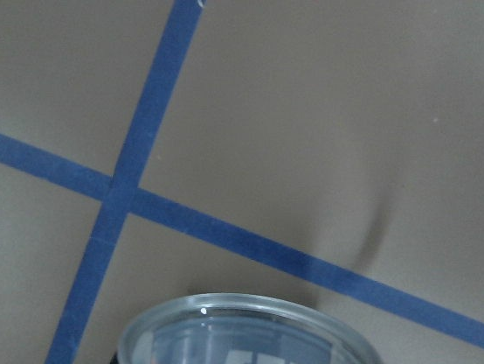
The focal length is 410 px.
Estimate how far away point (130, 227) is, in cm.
15.2
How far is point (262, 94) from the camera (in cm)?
14.7
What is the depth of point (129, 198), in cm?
15.0
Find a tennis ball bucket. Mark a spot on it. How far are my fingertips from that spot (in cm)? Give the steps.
Where the fingertips would meet: at (238, 357), depth ~ 16.0 cm
Tennis ball bucket: at (225, 356), depth ~ 15.8 cm
Ahead = object depth - fingertip depth = 15.8 - 16.0 = -0.2 cm
Right of the fingertips ~ -0.5 cm
Down from the fingertips ~ -0.1 cm
Total distance = sqrt(ahead**2 + right**2 + down**2) = sqrt((-0.2)**2 + (-0.5)**2 + (-0.1)**2) = 0.5 cm
